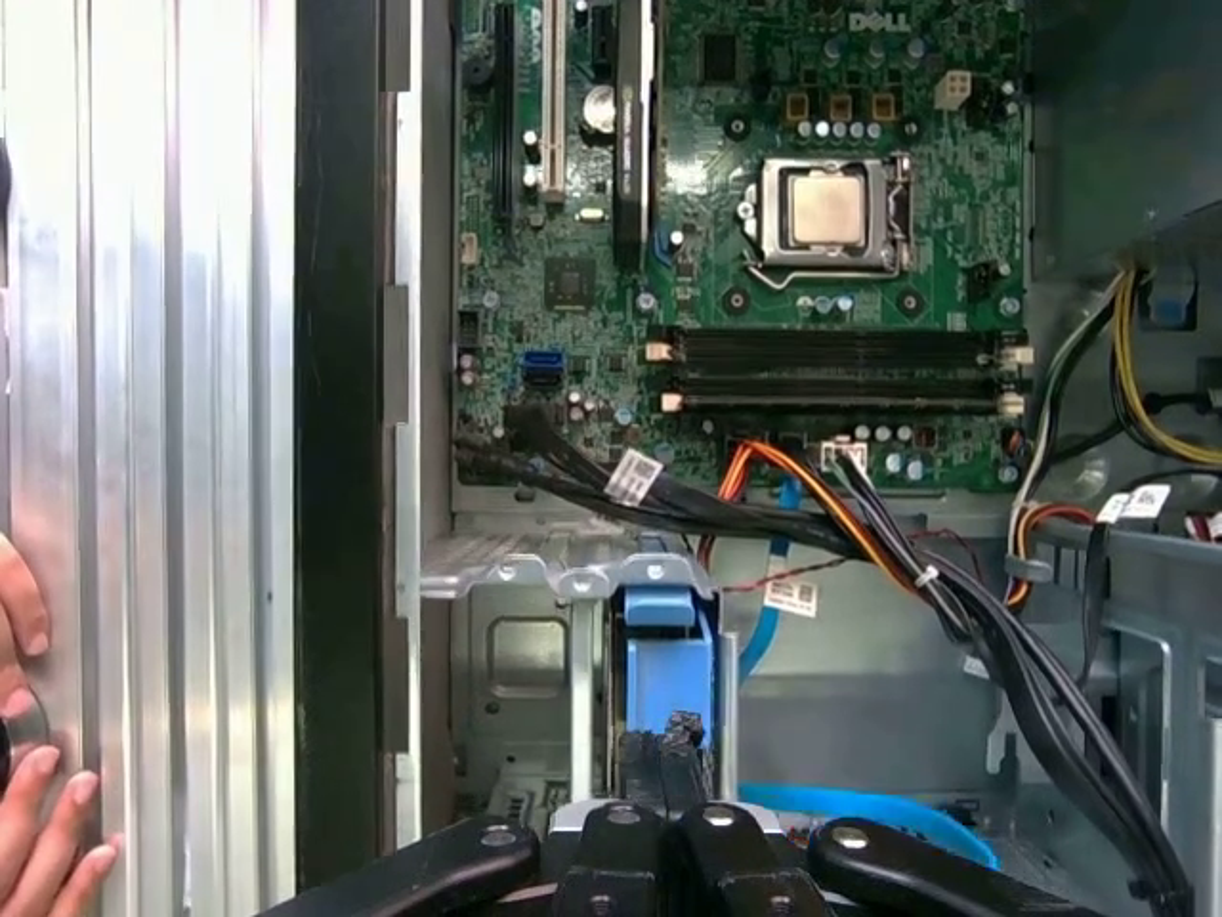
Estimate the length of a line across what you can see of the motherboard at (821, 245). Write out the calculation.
Actual size ≈ 24.2 cm
Opposite edges: (459, 245), (1024, 245)
Apparent size = 1024 − 459 = 565 px
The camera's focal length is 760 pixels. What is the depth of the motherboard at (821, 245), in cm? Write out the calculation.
Depth = focal length × actual size ÷ apparent size = 760 × 24.2 ÷ 565 = 32.6 cm
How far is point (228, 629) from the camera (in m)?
0.341
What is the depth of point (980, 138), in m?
0.323
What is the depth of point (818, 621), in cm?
34.5
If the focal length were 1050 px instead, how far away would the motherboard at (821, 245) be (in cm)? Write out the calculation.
Depth = focal length × actual size ÷ apparent size = 1050 × 24.2 ÷ 565 = 45.0 cm
